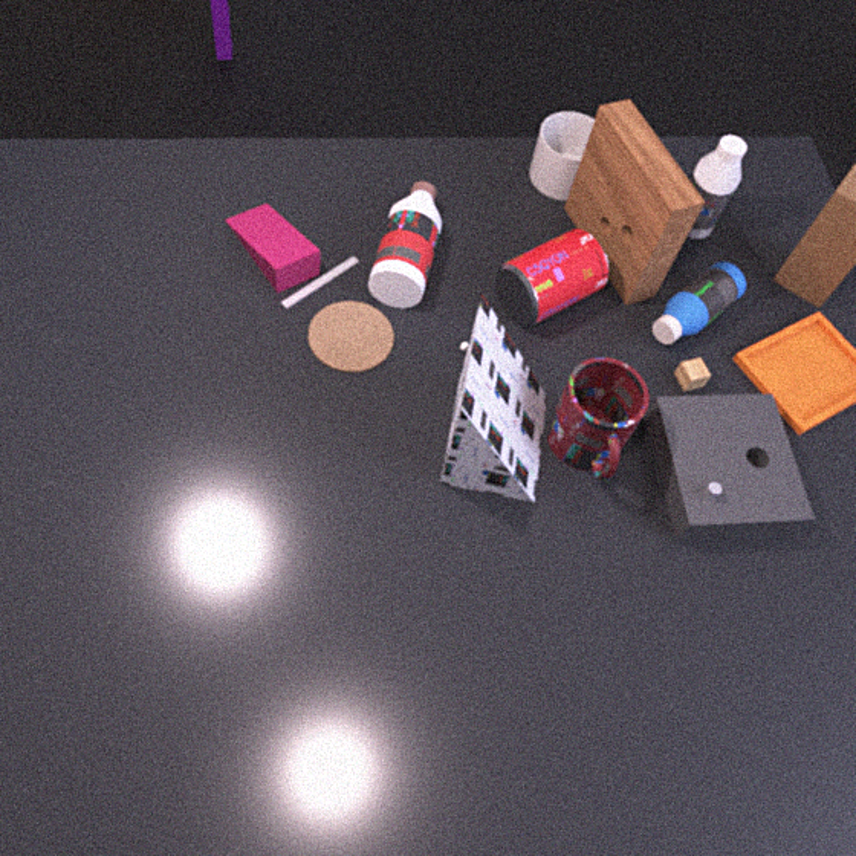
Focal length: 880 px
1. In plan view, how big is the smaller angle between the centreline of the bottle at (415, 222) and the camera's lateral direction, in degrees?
78
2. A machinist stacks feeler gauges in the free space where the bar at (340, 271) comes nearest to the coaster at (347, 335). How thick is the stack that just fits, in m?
0.027
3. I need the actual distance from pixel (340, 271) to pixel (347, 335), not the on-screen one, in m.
0.090
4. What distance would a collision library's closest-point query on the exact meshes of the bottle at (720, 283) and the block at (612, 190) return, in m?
0.022
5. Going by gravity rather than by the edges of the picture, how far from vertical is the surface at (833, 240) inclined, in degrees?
0
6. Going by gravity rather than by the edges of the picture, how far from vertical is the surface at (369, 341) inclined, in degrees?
90
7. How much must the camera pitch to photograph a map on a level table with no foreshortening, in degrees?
30
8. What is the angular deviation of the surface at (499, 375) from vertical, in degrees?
33
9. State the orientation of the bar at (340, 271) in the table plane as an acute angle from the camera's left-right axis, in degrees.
44
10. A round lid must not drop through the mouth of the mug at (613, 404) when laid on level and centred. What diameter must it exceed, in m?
0.071
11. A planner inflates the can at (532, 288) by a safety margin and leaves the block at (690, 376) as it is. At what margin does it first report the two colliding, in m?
0.123
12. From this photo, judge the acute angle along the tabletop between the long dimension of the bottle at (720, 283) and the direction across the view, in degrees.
43
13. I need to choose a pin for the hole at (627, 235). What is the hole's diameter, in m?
0.024
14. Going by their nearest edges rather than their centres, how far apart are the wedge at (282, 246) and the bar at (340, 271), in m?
0.006
